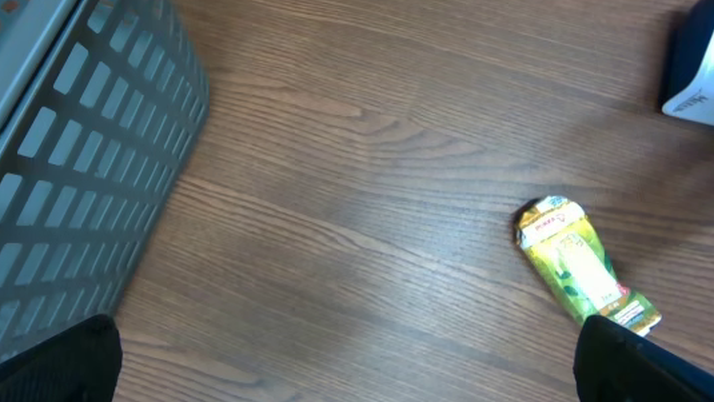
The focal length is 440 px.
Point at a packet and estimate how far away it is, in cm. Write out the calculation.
Position in the image: (558, 241)
Edge pixels: (554, 293), (606, 255)
Span in the image = sqrt((606 - 554)^2 + (293 - 255)^2) = 64 px
Physical span: about 5.5 cm
Distance = focal length * physical span / span in the image = 440 * 5.5 / 64 = 37.8 cm
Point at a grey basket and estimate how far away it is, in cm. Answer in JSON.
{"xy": [60, 83], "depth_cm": 21.8}
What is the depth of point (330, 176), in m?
0.44
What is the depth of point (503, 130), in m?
0.45
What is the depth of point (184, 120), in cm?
37.9
